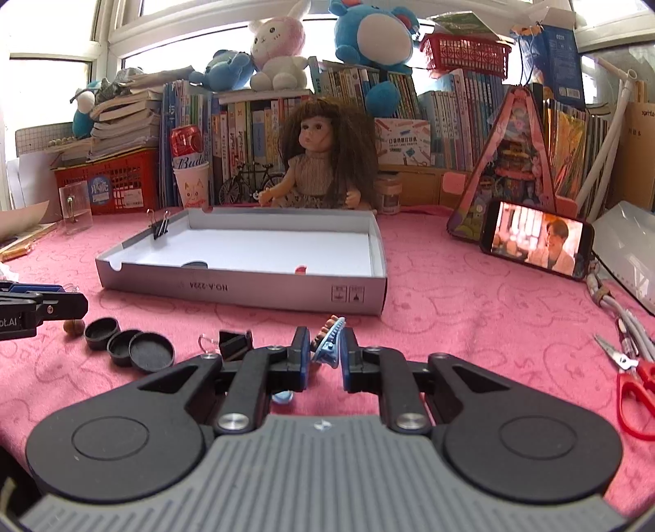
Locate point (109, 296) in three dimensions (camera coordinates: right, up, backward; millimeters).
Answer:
(-228, -39, -266)

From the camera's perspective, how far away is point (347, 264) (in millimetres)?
349

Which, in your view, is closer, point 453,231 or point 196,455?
point 196,455

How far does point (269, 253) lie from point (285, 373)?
300 mm

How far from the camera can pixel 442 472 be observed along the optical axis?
40 millimetres

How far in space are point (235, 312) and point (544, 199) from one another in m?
0.426

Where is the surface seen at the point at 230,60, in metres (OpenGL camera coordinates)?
(-0.222, 0.474, -0.588)

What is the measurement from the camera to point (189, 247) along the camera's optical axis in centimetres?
39.6

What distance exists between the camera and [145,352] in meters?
0.182

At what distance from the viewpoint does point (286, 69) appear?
0.597 m

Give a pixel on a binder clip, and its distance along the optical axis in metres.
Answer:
[233,343], 0.174 metres

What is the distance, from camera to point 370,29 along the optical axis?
528mm

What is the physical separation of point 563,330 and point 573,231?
0.589 ft

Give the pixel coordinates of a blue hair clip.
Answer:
(329, 348)

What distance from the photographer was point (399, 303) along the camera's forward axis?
0.274 metres

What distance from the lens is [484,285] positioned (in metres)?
0.304

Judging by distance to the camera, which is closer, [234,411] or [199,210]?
[234,411]

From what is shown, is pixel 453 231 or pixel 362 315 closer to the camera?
pixel 362 315

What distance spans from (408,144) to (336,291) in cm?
45.6
